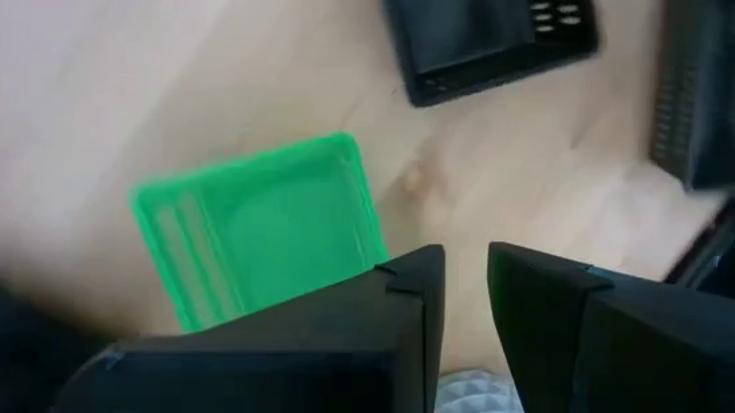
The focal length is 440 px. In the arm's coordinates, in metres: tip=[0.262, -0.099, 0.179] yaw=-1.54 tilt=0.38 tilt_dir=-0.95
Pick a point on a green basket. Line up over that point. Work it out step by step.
Green basket: at (256, 235)
Going straight down, the gripper lands at: (344, 179)
Gap right in the picture ≈ -0.060 m
Gap up in the picture ≈ -0.035 m
Picture right, in the arm's axes = (cos(yaw), sin(yaw)) = (cos(-1.54), sin(-1.54)) = (0.031, -1.000)
Picture up, in the arm's axes = (-sin(yaw), cos(yaw)) = (1.000, 0.031)
Move = gap right × picture right + gap up × picture up = -0.060 × (0.031, -1.000) + (-0.035) × (1.000, 0.031) = (-0.037, 0.059) m
Goal = tip + move = (0.262, -0.099) + (-0.037, 0.059) = (0.225, -0.040) m
Distance to move = √((-0.037)² + 0.059²) = 0.070 m
Lined up to begin with (within 0.02 m)? 0.070 ≥ 0.02, so no
